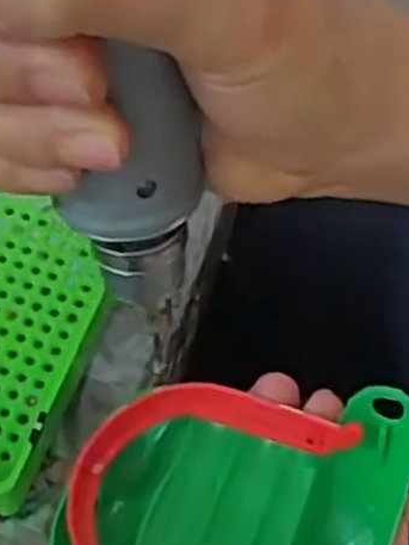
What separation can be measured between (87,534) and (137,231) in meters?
0.113

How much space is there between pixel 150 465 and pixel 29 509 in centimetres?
4.4

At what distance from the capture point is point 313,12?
16.6 centimetres

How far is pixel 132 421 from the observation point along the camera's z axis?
0.284 m

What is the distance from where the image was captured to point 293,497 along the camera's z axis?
0.288 meters

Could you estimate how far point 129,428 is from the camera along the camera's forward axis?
0.930 ft

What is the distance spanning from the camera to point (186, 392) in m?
0.288

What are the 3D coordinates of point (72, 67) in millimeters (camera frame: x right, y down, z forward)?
(-23, -36, 155)

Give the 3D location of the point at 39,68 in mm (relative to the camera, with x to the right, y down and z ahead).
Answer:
(-29, -37, 157)

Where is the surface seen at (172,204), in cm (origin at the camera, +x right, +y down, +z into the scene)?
(-0.7, -1.5, 19.3)

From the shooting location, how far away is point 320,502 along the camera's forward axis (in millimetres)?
287

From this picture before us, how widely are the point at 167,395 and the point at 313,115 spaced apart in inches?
5.43

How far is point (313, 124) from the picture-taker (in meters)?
0.176

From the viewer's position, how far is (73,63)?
0.509 feet

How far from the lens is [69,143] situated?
0.554 ft
